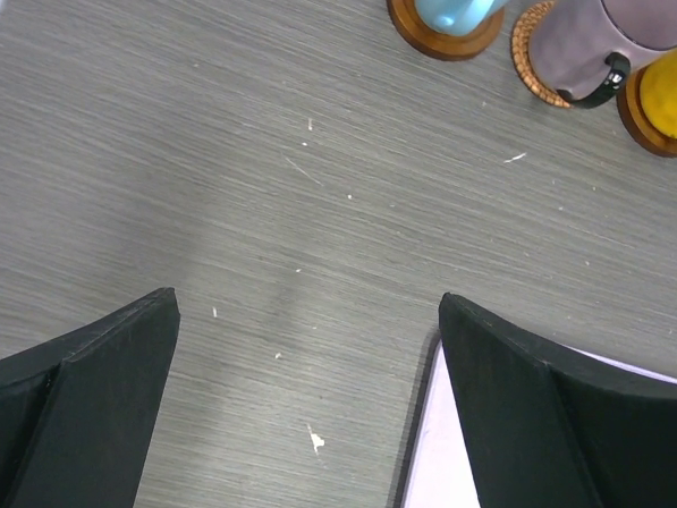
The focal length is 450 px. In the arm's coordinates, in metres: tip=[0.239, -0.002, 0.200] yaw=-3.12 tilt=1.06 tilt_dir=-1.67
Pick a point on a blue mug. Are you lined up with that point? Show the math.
Blue mug: at (454, 3)
Spot straight below the gripper: (258, 313)
Offset right in the picture ≈ 0.137 m
Offset up in the picture ≈ 0.233 m
Picture right, in the arm's axes = (cos(yaw), sin(yaw)) = (cos(-3.12), sin(-3.12)) = (-1.000, -0.022)
Picture up, in the arm's axes = (-sin(yaw), cos(yaw)) = (0.022, -1.000)
Move = offset right × picture right + offset up × picture up = 0.137 × (-1.000, -0.022) + 0.233 × (0.022, -1.000) = (-0.132, -0.236) m
Goal = tip + move = (0.239, -0.002) + (-0.132, -0.236) = (0.107, -0.238) m
Distance to move = √((-0.132)² + (-0.236)²) = 0.270 m
Lined up (within 0.02 m)? 0.270 ≥ 0.02, so no
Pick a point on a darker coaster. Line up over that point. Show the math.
Darker coaster: at (433, 43)
Spot straight below the gripper: (258, 313)
Offset right in the picture ≈ 0.142 m
Offset up in the picture ≈ 0.230 m
Picture right, in the arm's axes = (cos(yaw), sin(yaw)) = (cos(-3.12), sin(-3.12)) = (-1.000, -0.022)
Picture up, in the arm's axes = (-sin(yaw), cos(yaw)) = (0.022, -1.000)
Move = offset right × picture right + offset up × picture up = 0.142 × (-1.000, -0.022) + 0.230 × (0.022, -1.000) = (-0.137, -0.233) m
Goal = tip + move = (0.239, -0.002) + (-0.137, -0.233) = (0.102, -0.235) m
Distance to move = √((-0.137)² + (-0.233)²) = 0.270 m
Lined up to begin with (within 0.02 m)? 0.270 ≥ 0.02, so no
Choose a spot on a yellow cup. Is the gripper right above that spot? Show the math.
Yellow cup: at (658, 87)
Spot straight below the gripper: (258, 313)
Offset right in the picture ≈ 0.348 m
Offset up in the picture ≈ 0.203 m
Picture right, in the arm's axes = (cos(yaw), sin(yaw)) = (cos(-3.12), sin(-3.12)) = (-1.000, -0.022)
Picture up, in the arm's axes = (-sin(yaw), cos(yaw)) = (0.022, -1.000)
Move = offset right × picture right + offset up × picture up = 0.348 × (-1.000, -0.022) + 0.203 × (0.022, -1.000) = (-0.344, -0.211) m
Goal = tip + move = (0.239, -0.002) + (-0.344, -0.211) = (-0.105, -0.213) m
Distance to move = √((-0.344)² + (-0.211)²) = 0.404 m
Lined up (within 0.02 m)? 0.404 ≥ 0.02, so no
